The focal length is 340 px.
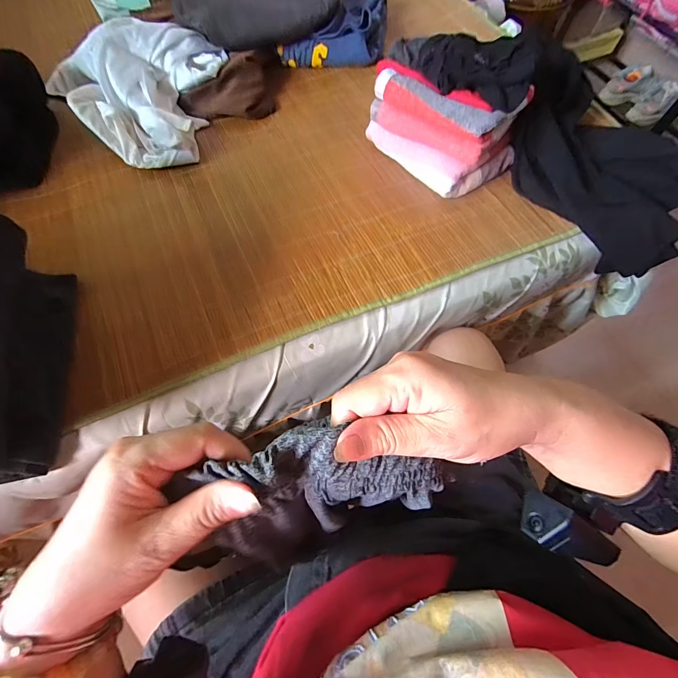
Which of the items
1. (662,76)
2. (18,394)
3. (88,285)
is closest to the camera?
(18,394)

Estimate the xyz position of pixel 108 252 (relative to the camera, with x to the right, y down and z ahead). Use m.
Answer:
(-0.346, -0.130, 0.517)

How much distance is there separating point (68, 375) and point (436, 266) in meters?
0.50

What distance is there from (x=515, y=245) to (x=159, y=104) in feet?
2.19

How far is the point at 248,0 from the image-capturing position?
2.109 ft

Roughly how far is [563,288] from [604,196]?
15.7cm

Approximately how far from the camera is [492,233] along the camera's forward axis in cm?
51.6

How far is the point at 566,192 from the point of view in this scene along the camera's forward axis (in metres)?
0.52

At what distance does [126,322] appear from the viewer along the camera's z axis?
1.505 feet

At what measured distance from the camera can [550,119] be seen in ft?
1.73

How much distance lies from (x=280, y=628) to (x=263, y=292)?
36.9 cm

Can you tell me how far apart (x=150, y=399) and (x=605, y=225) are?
2.207ft

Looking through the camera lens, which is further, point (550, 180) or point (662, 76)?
point (662, 76)

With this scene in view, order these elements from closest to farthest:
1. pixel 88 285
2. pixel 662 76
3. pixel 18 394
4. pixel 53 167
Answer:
pixel 18 394, pixel 88 285, pixel 53 167, pixel 662 76

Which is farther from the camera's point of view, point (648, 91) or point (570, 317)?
point (648, 91)

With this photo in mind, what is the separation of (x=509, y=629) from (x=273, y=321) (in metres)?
0.37

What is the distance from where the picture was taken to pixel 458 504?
15.33 inches

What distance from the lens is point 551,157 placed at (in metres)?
0.53

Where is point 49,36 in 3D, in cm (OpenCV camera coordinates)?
(-69.2, -72.3, 82.4)

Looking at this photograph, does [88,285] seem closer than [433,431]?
No

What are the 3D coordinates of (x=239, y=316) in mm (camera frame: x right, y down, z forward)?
(-134, -30, 464)

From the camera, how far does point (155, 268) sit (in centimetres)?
50.3

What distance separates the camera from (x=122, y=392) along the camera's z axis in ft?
1.38
